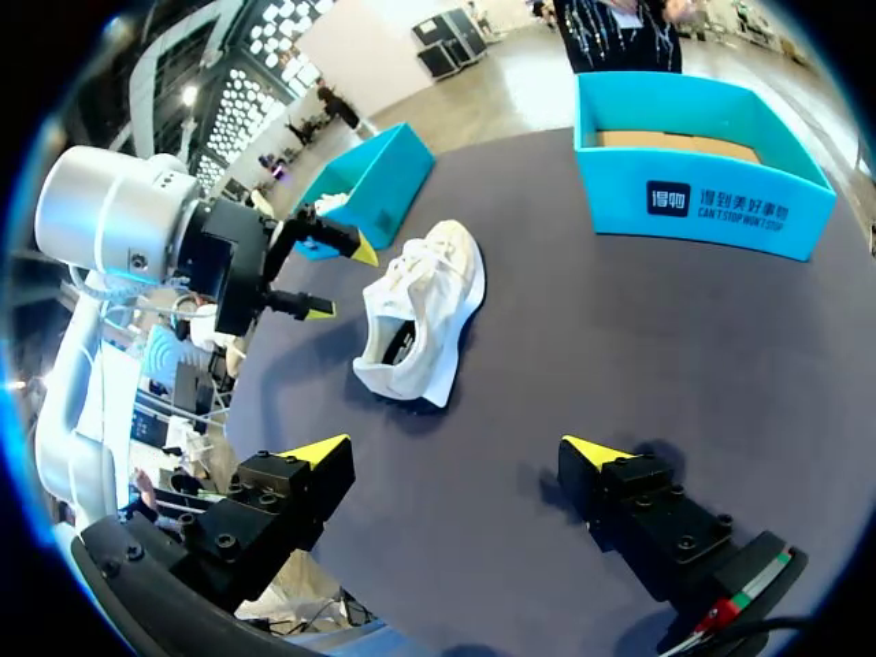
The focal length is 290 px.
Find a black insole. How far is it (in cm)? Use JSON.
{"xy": [403, 341], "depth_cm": 38.5}
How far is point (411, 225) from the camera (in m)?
0.57
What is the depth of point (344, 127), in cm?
467.8
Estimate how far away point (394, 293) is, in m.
0.33
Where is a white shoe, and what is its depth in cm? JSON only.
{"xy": [420, 304], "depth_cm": 32.4}
